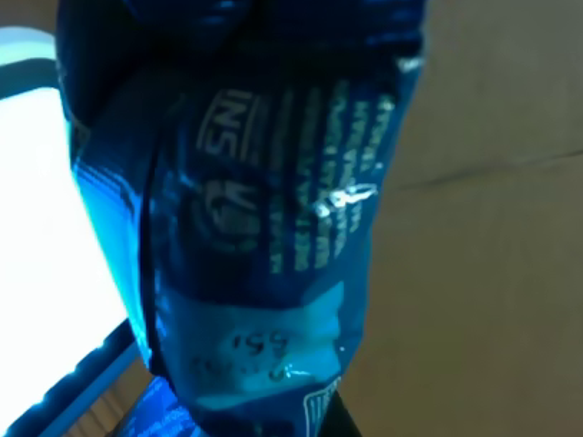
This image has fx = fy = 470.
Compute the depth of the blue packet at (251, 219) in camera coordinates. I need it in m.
0.053 m

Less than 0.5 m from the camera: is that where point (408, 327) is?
Yes

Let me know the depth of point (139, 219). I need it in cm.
5.9 cm

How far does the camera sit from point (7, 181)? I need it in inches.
3.7 in

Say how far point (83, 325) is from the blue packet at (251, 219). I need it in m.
0.074 m

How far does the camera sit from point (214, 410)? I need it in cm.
6.3 cm

